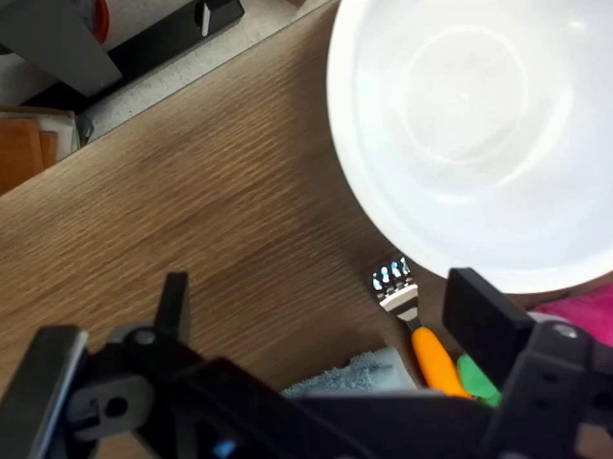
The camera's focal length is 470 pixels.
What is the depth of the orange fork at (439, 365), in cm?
31.3
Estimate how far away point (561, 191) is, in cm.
28.0
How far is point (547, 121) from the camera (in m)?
0.289
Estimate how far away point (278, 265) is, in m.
0.305
